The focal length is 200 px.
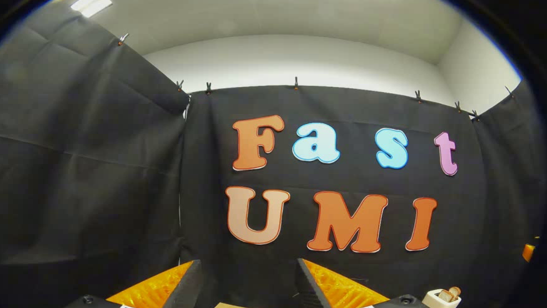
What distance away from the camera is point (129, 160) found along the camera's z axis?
2.441 ft

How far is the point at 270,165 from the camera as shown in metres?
0.902

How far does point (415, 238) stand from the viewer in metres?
0.700

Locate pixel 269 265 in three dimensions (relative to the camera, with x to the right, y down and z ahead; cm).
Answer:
(-0.5, 55.6, 76.4)

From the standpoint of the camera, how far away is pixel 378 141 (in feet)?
2.860

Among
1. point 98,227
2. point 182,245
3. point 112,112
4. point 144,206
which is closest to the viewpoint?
point 98,227

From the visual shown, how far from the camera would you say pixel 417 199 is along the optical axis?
2.495ft

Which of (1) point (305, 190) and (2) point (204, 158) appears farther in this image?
(2) point (204, 158)

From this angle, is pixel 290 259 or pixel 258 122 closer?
pixel 290 259

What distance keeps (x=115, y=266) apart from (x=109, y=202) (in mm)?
325

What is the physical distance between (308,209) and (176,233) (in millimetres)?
825

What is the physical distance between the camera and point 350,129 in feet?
2.977

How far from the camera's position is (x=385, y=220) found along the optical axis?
2.471 feet

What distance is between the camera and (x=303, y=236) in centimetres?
78.2

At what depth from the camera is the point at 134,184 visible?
0.761m

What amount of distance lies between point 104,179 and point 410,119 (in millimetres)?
1478

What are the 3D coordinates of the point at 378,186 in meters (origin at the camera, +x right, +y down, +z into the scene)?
(0.481, 0.146, 0.807)

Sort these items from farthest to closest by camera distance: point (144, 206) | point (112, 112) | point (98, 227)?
point (144, 206), point (112, 112), point (98, 227)

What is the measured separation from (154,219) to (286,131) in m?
0.857

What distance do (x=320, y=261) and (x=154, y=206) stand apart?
2.909 feet

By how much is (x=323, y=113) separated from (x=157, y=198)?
100.1 cm

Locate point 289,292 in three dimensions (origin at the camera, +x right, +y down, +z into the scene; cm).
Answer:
(9.7, 70.4, 70.4)

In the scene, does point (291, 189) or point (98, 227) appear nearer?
point (98, 227)
